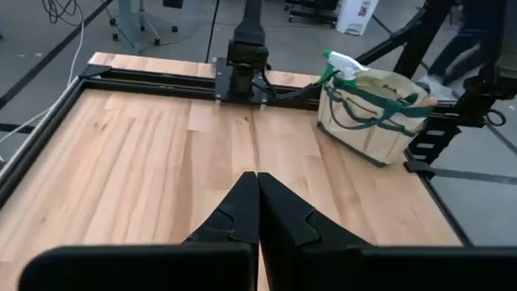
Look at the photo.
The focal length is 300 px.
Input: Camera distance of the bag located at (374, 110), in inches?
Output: 21.3
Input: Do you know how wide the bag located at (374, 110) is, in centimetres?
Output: 18.5
